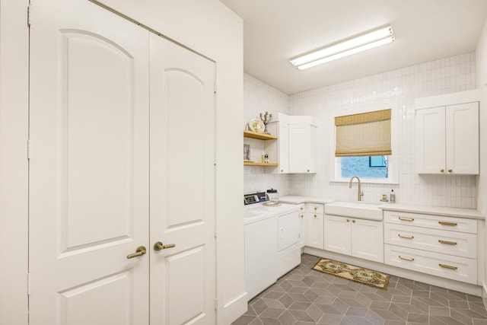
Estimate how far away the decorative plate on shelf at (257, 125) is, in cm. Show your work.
Edge pixels: (248, 125), (265, 125)
Real size ≈ 26.8 cm
Size in pixels = 265 − 248 = 17 px
Focal length ≈ 230 px
Depth = focal length × real size ÷ size in pixels = 230 × 26.8 ÷ 17 = 362.6 cm
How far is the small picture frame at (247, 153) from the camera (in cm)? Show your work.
Edge pixels: (246, 144), (246, 161)
Real size ≈ 27.1 cm
Size in pixels = 161 − 144 = 17 px
Depth = focal length × real size ÷ size in pixels = 230 × 27.1 ÷ 17 = 366.6 cm
